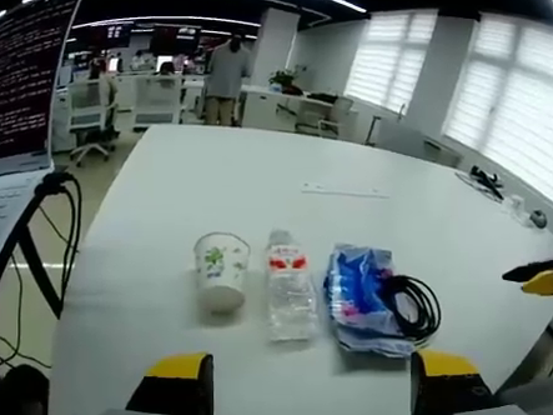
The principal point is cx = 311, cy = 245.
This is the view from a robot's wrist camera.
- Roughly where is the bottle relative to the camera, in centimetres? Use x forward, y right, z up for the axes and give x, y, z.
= [30.4, -2.4, -6.0]
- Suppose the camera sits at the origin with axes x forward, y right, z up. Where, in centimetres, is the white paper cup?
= [29.6, -10.5, -1.6]
